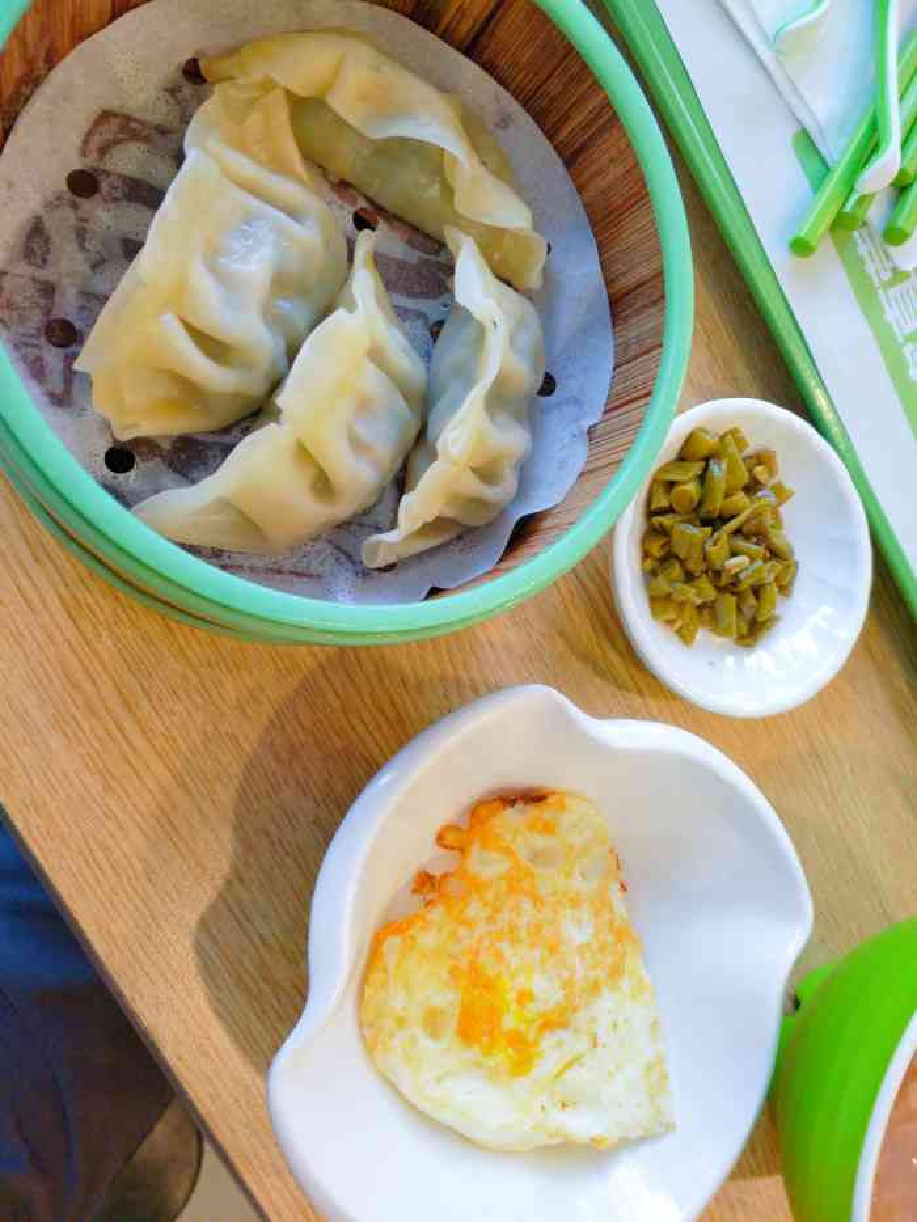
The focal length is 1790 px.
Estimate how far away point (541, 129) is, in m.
0.454
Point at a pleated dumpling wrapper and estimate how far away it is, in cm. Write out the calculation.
Position in the image: (218, 277)
Opposite edges: (149, 436), (286, 96)
Size in pixels = sqrt((286 - 149)^2 + (436 - 96)^2) = 367 px
Actual size ≈ 9.0 cm
Distance from the camera = focal length * actual size / size in pixels = 1790 * 9.0 / 367 = 43.9 cm
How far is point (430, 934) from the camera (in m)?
0.440
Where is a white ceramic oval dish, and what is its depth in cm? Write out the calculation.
Position in the image: (811, 597)
Opposite edges: (730, 715), (798, 417)
Size in pixels = sqrt((798 - 730)^2 + (715 - 417)^2) = 306 px
Actual size ≈ 8.3 cm
Distance from the camera = focal length * actual size / size in pixels = 1790 * 8.3 / 306 = 48.6 cm
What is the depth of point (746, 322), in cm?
50.7
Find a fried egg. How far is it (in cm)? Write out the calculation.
Position in the image: (520, 986)
Opposite edges: (497, 800), (544, 1144)
Size in pixels = sqrt((544 - 497)^2 + (1144 - 800)^2) = 347 px
Actual size ≈ 8.6 cm
Distance from the camera = focal length * actual size / size in pixels = 1790 * 8.6 / 347 = 44.4 cm
